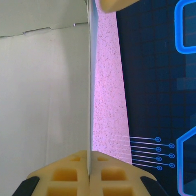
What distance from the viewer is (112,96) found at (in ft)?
1.336

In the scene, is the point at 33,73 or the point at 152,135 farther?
the point at 152,135

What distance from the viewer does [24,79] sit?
0.130 metres

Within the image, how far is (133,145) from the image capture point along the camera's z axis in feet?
1.887

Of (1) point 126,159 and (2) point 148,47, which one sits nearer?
(2) point 148,47

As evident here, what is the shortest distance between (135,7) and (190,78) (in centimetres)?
24.3

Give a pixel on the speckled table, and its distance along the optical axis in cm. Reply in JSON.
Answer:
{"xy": [108, 82], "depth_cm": 38.9}

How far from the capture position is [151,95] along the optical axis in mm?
497

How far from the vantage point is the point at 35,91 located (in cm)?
12.8

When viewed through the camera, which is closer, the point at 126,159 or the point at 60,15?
the point at 60,15

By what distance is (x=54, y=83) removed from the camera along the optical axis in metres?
0.125

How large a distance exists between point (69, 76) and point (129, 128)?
0.473 metres

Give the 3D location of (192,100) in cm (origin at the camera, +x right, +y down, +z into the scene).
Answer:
(26.0, 0.9, 45.7)

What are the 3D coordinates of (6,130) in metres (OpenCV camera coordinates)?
(-0.077, 0.027, 0.128)

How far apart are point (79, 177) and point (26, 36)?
0.117 metres

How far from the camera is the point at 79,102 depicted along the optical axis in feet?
0.388

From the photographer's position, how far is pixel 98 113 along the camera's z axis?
334 mm

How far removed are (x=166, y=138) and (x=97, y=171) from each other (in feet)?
1.669
